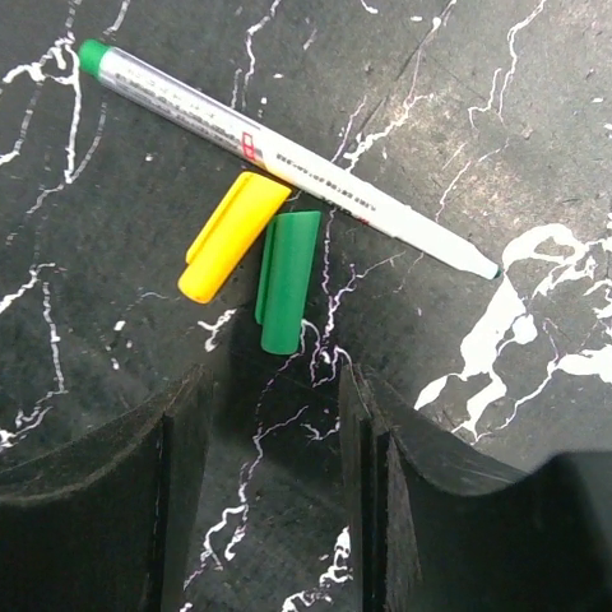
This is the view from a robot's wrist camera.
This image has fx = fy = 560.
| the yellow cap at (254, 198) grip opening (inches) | 0.5 |
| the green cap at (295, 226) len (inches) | 1.6 |
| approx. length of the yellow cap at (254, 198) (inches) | 1.6 |
